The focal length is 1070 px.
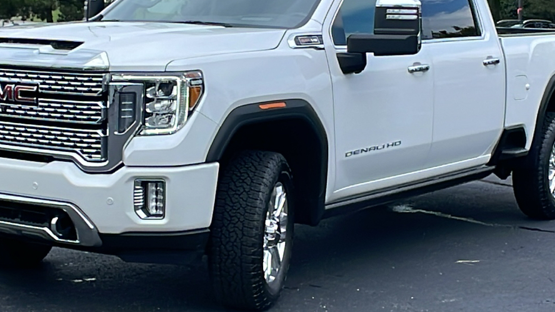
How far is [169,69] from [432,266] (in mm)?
2586

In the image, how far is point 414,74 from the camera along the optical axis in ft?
22.3

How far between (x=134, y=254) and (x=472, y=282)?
7.32 ft

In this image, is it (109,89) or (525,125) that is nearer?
(109,89)

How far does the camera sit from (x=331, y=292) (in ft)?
20.4

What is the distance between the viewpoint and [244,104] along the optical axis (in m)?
5.43

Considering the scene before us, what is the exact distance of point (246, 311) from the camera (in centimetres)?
568

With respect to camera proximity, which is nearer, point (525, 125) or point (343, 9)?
point (343, 9)

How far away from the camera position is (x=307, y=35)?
6018 mm

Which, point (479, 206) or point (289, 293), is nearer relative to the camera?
point (289, 293)

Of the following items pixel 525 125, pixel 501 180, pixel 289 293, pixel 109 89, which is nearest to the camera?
pixel 109 89

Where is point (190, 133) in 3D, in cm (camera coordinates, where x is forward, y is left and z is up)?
(515, 42, 11)

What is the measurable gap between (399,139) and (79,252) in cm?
226

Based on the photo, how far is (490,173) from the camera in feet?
25.9

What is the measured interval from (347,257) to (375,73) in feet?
4.51

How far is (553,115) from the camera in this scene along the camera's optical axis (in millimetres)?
8570

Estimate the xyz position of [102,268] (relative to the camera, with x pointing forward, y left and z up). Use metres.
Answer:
(6.70, 1.09, -0.70)

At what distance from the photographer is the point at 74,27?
5.98m

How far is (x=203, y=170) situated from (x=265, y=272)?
0.77 m

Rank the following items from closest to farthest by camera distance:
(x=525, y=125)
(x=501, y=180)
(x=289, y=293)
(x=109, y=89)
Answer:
(x=109, y=89)
(x=289, y=293)
(x=525, y=125)
(x=501, y=180)

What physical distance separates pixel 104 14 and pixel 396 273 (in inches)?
102

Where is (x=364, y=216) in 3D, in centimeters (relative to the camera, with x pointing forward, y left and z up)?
(872, -71, -49)

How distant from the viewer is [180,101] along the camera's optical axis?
5142mm
